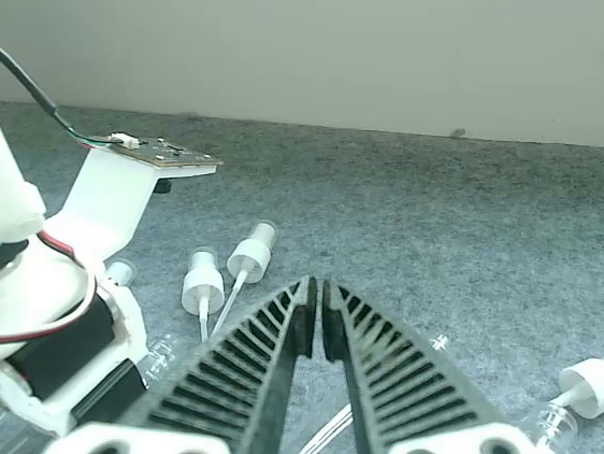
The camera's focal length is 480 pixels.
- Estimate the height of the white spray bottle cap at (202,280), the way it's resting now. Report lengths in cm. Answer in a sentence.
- It's 2.2 cm tall.
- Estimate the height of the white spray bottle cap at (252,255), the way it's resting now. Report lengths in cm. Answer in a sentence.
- Its top is 2.1 cm up.
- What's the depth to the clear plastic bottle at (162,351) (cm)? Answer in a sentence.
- Its depth is about 25.7 cm.
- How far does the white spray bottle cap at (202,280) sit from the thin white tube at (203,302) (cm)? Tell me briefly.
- Best guess: 1.2 cm.
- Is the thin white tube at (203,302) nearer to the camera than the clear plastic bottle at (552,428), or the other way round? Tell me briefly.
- Should be the clear plastic bottle.
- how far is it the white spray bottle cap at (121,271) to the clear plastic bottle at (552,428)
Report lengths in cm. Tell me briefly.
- About 24.3 cm apart.
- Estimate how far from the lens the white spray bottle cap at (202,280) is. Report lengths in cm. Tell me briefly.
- Roughly 27.0 cm from the viewpoint.
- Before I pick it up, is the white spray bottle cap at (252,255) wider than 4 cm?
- no
